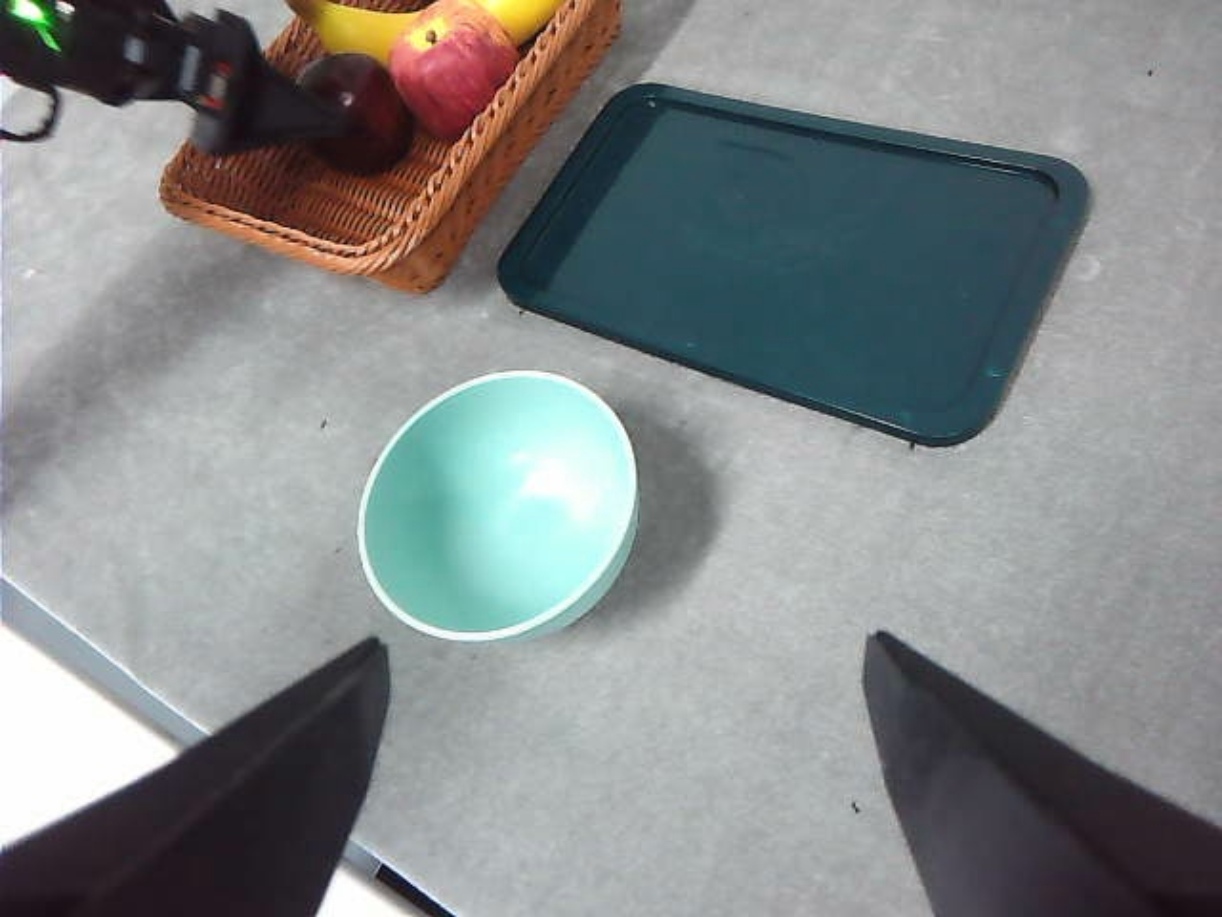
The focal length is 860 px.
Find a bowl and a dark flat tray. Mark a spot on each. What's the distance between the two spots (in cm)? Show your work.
Bowl: at (501, 505), depth: about 41.0 cm
Dark flat tray: at (793, 258), depth: about 43.2 cm
Difference in the image plane: about 18.8 cm
Depth difference = 43.2 - 41.0 = 2.2 cm
Straight-line distance = sqrt(difference in the image plane^2 + depth difference^2) = sqrt(18.8^2 + 2.2^2) = 18.9 cm
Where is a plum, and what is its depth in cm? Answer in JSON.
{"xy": [358, 106], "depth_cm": 48.4}
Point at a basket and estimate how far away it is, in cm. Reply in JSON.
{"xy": [384, 201], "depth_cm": 52.0}
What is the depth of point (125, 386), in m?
0.52
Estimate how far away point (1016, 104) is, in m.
0.44
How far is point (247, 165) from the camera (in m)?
0.53
